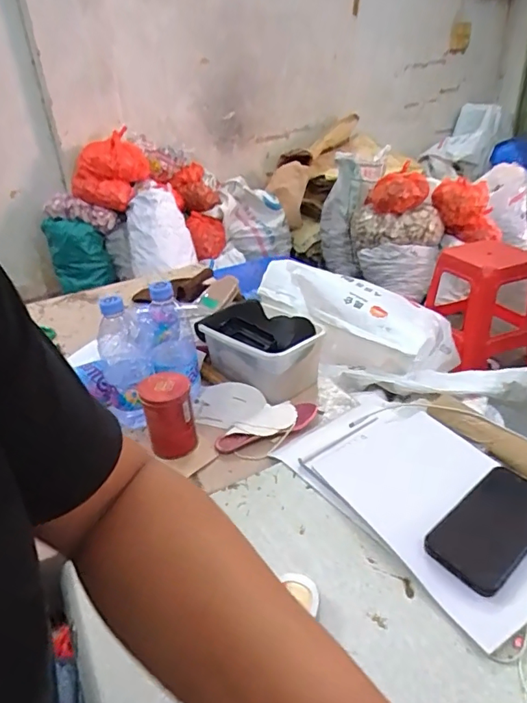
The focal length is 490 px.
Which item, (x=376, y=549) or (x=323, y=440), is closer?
(x=376, y=549)

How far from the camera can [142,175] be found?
262.5 centimetres

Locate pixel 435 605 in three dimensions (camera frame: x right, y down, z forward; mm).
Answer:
(156, 231, 442)

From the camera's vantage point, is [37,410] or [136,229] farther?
[136,229]

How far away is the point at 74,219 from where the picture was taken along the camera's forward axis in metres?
2.598

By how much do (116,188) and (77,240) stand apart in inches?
13.76

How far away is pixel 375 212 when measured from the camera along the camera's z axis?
274.0cm

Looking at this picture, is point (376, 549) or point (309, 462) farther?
point (309, 462)

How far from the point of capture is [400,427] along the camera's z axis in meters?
0.640

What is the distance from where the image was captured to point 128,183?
2.621m

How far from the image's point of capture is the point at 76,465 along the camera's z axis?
297 mm

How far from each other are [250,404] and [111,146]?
2.236 metres

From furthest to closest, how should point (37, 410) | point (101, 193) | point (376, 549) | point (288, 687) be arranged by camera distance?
point (101, 193)
point (376, 549)
point (37, 410)
point (288, 687)

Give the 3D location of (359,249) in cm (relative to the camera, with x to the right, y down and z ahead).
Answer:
(56.5, -60.0, 285.0)

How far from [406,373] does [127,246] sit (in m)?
2.089

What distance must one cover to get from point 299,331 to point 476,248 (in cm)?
168.7

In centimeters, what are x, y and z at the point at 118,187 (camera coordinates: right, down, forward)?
(-78.0, -88.2, 261.3)

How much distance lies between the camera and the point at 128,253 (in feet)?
8.892

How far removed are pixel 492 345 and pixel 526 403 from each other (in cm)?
98.4

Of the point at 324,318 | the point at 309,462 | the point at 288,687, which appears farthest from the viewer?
the point at 324,318

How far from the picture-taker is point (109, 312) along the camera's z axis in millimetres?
639

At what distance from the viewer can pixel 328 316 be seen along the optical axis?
40.61 inches

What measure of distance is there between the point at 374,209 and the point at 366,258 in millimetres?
274
